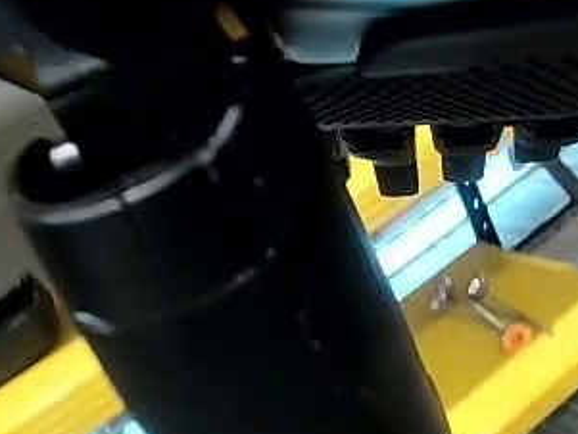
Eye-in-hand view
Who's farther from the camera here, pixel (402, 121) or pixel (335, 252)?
pixel (402, 121)
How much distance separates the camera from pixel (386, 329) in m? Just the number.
0.071
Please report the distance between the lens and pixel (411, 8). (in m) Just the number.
0.061
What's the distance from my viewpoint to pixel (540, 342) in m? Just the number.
0.867
